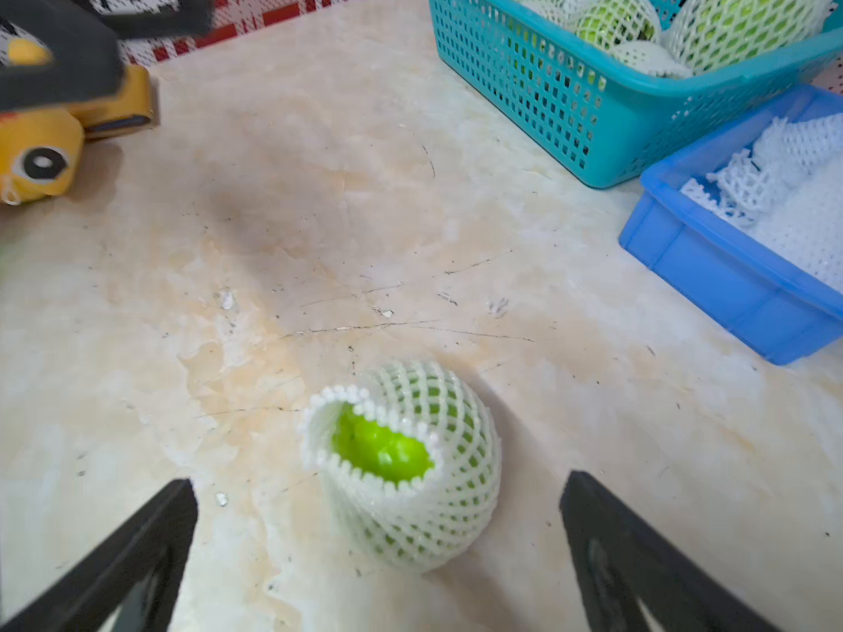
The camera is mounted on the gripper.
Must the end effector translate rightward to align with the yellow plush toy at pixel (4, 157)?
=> No
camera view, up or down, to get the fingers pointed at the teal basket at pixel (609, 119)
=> Up
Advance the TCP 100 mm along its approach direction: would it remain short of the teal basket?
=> Yes
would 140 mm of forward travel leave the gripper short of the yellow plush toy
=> Yes
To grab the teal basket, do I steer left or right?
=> Right
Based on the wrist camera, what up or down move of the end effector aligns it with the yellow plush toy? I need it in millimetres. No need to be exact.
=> 41 mm up
